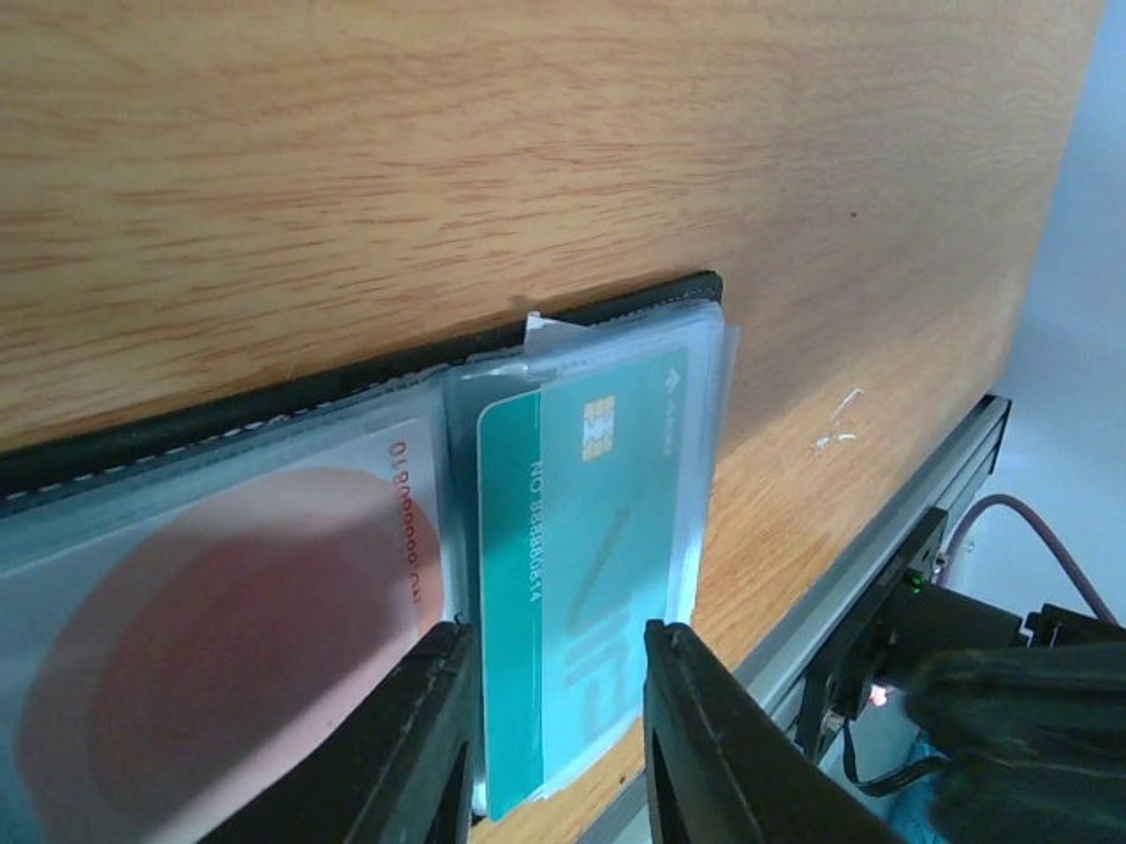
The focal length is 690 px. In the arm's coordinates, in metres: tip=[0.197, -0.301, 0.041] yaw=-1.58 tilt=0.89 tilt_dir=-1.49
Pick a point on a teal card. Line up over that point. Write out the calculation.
Teal card: pixel (581, 452)
Where the gripper would land: (452, 595)
Gap right in the image ≈ 0.028 m
Gap up in the image ≈ 0.016 m
Image right, in the arm's axes = (cos(yaw), sin(yaw)) = (cos(-1.58), sin(-1.58)) = (-0.009, -1.000)
Image up, in the arm's axes = (-sin(yaw), cos(yaw)) = (1.000, -0.009)
Move = gap right × image right + gap up × image up = 0.028 × (-0.009, -1.000) + 0.016 × (1.000, -0.009) = (0.016, -0.028) m
Goal = tip + move = (0.197, -0.301) + (0.016, -0.028) = (0.213, -0.329) m
Distance to move = √(0.016² + (-0.028)²) = 0.032 m
Lined up before moving (within 0.02 m)? 0.032 ≥ 0.02, so no
